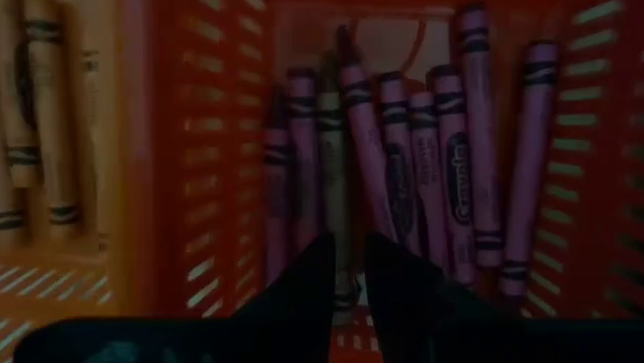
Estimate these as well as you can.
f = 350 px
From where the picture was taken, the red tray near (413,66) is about 4.5 inches away.
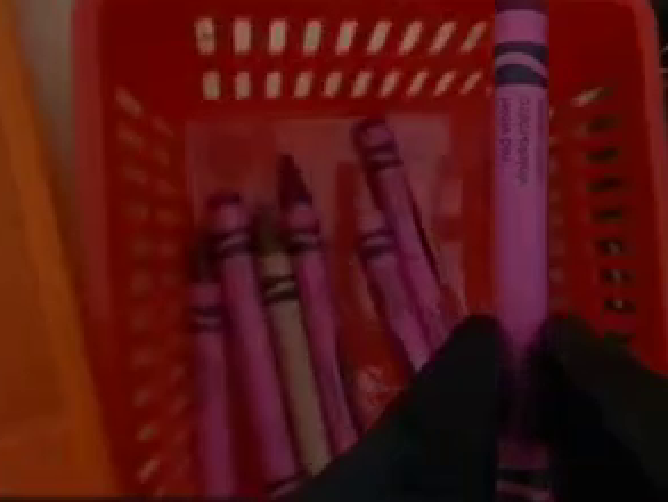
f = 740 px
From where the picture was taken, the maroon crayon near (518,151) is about 3.9 inches away.
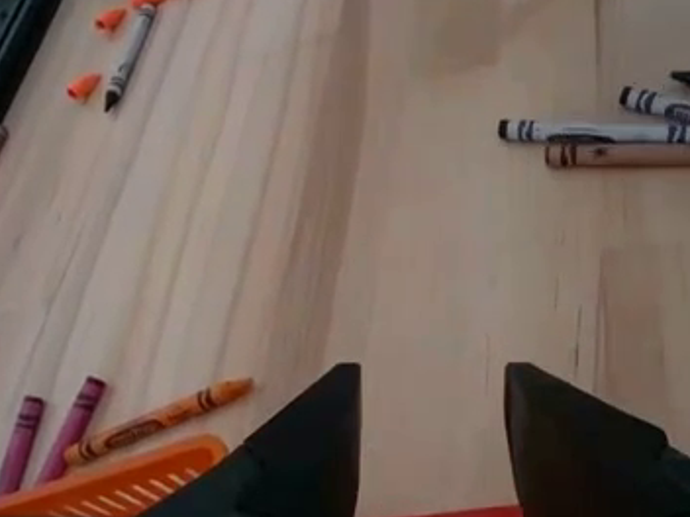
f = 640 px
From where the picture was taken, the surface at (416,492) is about 8.8 inches away.
